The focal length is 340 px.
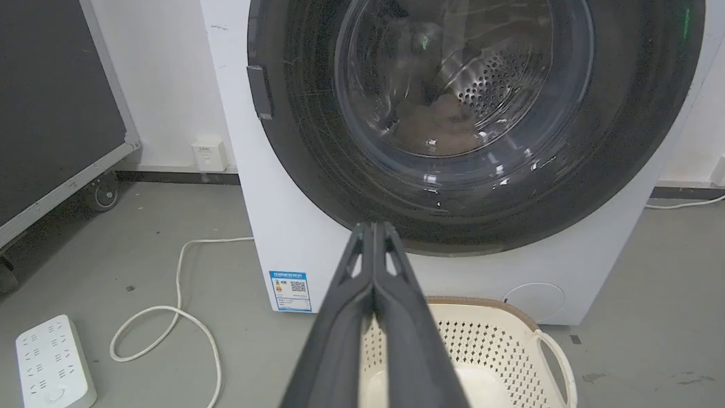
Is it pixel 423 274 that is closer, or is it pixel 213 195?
pixel 423 274

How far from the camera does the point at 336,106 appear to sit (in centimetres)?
45.0

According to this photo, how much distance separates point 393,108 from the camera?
48.0 cm

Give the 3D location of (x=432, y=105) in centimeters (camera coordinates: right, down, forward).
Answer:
(9.9, -14.0, 47.4)

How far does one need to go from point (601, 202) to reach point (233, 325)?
69.4cm

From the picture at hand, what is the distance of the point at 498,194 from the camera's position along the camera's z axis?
45.7cm

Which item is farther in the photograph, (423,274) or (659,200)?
(659,200)

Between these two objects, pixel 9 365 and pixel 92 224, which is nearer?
pixel 9 365

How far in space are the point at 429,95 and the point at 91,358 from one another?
79.1 cm

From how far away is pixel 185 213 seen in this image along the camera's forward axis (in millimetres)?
1075

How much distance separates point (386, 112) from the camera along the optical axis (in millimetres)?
481

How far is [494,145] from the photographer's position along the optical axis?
48.6 cm

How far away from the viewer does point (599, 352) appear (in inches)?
23.95

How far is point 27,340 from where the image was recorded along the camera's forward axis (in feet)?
2.156

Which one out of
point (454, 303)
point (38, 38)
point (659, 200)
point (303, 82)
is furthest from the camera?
point (659, 200)

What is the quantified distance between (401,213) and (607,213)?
0.315m

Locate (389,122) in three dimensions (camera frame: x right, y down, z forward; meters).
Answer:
(0.040, -0.118, 0.487)

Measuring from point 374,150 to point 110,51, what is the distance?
1.004 m

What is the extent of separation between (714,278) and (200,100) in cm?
150.1

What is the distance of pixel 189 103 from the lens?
1.087 meters

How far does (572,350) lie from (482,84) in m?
0.536

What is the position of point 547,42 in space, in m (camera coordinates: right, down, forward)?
(0.227, -0.198, 0.399)

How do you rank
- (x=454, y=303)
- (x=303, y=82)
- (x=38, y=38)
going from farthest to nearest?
(x=38, y=38) → (x=454, y=303) → (x=303, y=82)
